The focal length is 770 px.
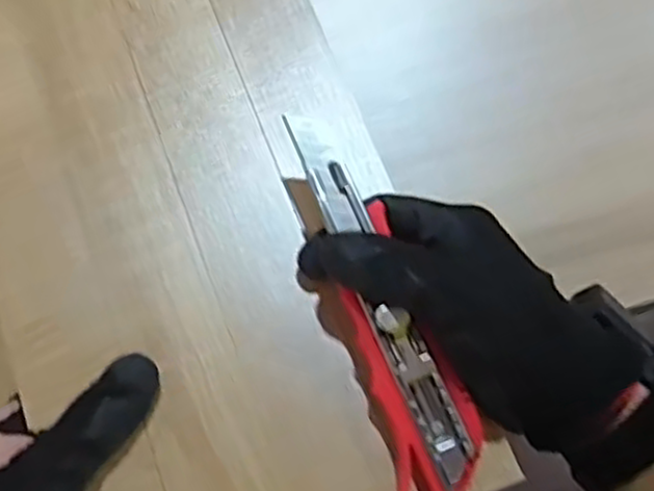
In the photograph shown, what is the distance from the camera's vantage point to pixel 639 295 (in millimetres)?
532

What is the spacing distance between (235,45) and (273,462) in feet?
0.70

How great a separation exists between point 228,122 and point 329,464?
176 millimetres

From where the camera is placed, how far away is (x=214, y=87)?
1.310 feet

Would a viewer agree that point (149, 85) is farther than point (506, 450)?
Yes

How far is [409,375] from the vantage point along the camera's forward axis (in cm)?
32.9

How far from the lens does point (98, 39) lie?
1.332 ft

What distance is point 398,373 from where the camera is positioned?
0.33 meters

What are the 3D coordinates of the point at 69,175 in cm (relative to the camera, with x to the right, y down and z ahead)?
(-12.5, -3.4, 37.2)

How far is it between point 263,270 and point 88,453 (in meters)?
0.11

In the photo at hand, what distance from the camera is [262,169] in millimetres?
382

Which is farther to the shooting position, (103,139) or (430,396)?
(103,139)

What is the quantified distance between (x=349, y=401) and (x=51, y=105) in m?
0.21

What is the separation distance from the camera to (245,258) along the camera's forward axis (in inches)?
14.38

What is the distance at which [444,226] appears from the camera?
1.130ft

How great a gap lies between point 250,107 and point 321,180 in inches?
2.70

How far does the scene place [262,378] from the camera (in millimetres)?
345

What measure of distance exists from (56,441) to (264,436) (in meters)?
0.09

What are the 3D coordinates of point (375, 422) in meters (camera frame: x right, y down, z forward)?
(0.021, 0.079, 0.338)

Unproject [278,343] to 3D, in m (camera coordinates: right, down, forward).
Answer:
(-0.023, 0.045, 0.351)
